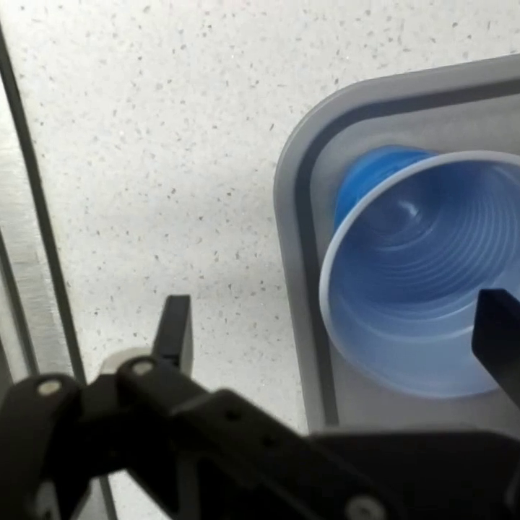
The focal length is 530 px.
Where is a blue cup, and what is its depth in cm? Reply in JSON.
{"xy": [462, 222], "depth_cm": 26.9}
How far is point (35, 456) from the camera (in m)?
0.089
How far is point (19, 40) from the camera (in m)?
0.277
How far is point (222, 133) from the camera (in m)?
0.288
